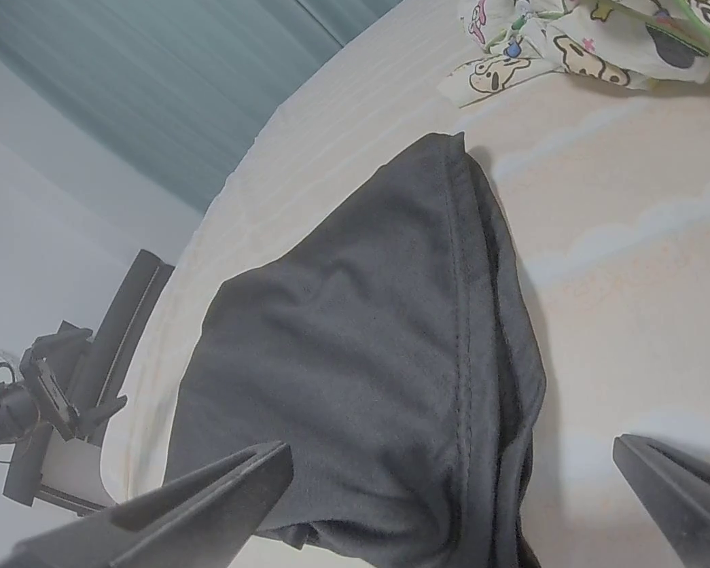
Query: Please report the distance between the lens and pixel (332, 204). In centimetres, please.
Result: 33.8 cm
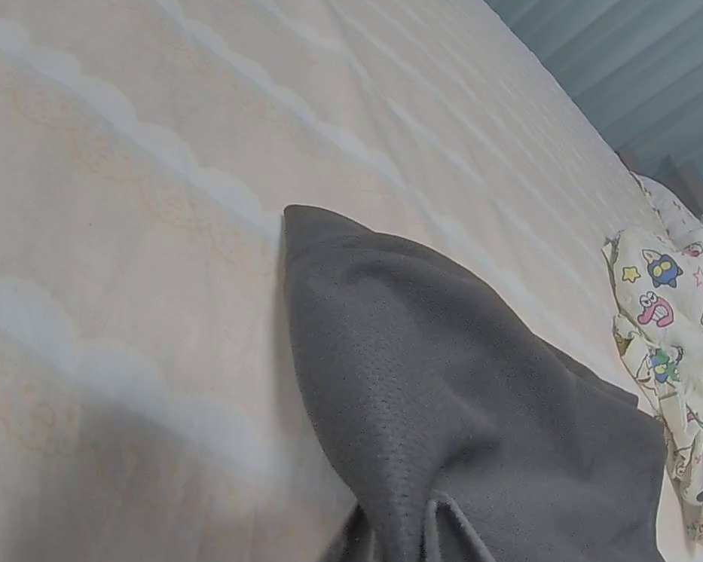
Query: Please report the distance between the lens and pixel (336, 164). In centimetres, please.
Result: 18.5 cm
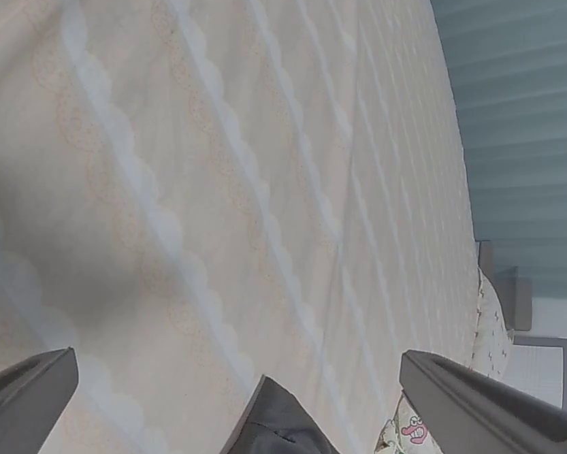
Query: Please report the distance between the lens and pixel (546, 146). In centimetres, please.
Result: 131.4 cm
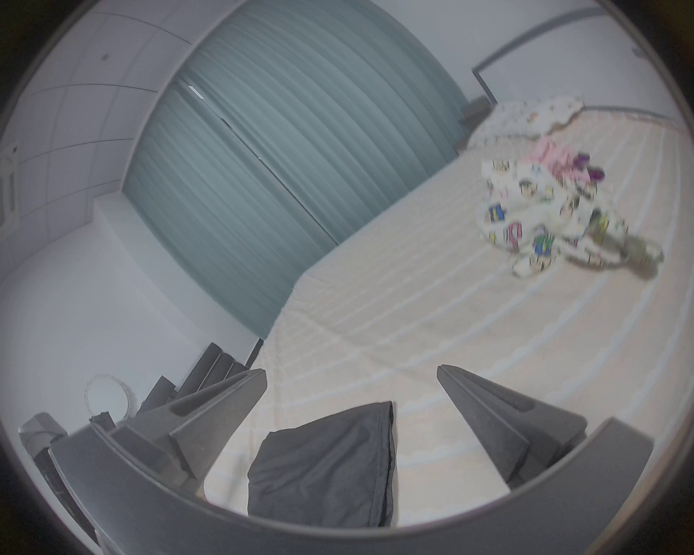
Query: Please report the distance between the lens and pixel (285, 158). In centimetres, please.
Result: 133.0 cm
